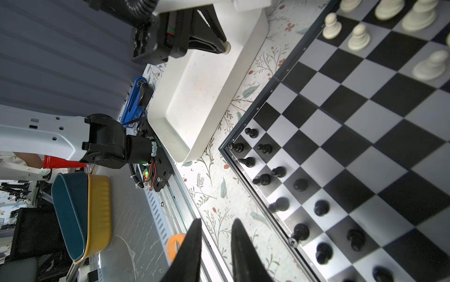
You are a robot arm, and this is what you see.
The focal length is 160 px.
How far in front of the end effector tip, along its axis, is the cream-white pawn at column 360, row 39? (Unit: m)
Close to 0.109 m.
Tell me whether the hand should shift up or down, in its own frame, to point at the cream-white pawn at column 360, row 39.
Shift up.
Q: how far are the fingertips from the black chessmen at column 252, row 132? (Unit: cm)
Approximately 13.3 cm.
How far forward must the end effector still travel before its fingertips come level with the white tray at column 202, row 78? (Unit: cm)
Around 28.1 cm to go.
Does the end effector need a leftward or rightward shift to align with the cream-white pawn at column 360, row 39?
Right, judging by the image.
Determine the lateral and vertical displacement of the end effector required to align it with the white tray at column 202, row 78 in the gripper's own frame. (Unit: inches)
It's 1.1 in left and 1.6 in up in the gripper's frame.
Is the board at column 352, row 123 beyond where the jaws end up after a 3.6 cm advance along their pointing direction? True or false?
true
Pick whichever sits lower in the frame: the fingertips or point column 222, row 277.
In the frame, point column 222, row 277 appears lower than the fingertips.
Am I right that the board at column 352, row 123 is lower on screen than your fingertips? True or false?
False.
